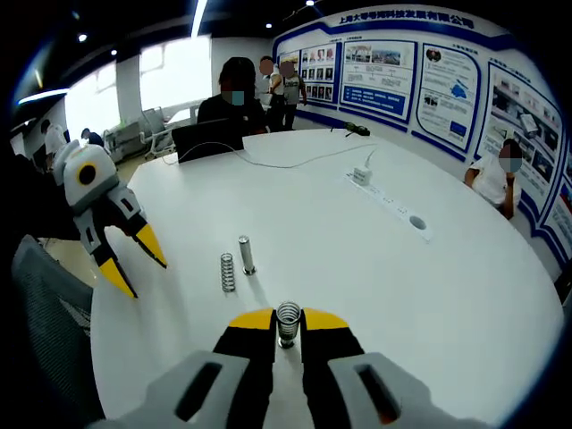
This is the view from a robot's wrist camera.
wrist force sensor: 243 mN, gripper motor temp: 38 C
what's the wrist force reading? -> 243 mN
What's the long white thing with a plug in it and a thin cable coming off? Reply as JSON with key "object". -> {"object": "power strip"}
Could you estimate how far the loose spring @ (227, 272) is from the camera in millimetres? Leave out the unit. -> 216
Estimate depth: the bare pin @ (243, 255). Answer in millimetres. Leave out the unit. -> 202
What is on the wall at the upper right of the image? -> It's a row of blue-bordered display panels with photos and text.
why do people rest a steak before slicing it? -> Resting lets the juices settle back into the meat so less runs out when it's cut.
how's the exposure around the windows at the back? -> blown out, overexposed
